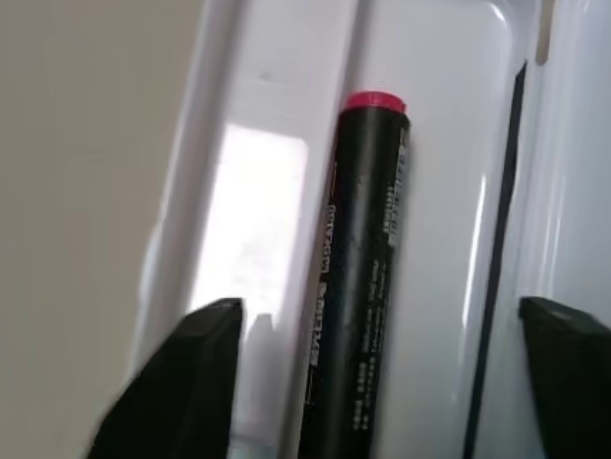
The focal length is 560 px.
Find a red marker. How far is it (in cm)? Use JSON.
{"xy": [356, 331], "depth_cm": 13.7}
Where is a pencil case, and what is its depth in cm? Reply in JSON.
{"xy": [445, 130], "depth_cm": 15.3}
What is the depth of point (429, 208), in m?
0.15
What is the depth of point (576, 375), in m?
0.10
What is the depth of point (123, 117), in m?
0.16
